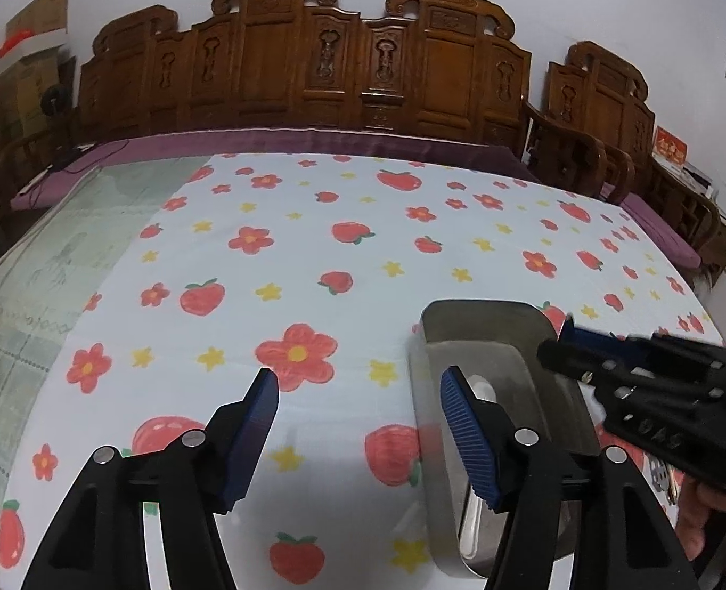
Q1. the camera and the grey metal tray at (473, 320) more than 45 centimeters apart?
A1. no

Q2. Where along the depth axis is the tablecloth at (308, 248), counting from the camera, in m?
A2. I'd estimate 0.384 meters.

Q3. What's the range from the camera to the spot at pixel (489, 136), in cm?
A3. About 113.8 centimeters from the camera.

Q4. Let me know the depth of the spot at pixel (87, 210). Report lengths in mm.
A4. 430 millimeters or so.

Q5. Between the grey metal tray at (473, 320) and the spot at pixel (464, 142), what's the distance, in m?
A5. It comes to 1.125 meters.

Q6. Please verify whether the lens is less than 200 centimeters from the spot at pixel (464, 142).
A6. yes

